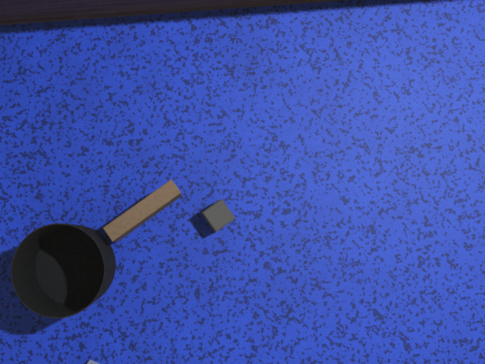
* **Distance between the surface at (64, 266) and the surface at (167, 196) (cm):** 14.3
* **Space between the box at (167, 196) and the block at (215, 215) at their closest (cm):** 2.8
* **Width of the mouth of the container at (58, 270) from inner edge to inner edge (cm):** 8.7
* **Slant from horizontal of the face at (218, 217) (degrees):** 0
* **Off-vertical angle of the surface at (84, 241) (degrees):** 90
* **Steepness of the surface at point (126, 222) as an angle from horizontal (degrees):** 0
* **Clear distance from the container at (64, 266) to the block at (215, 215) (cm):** 10.4
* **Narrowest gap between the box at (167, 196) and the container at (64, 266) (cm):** 0.9
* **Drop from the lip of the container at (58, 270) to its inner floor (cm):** 7.9
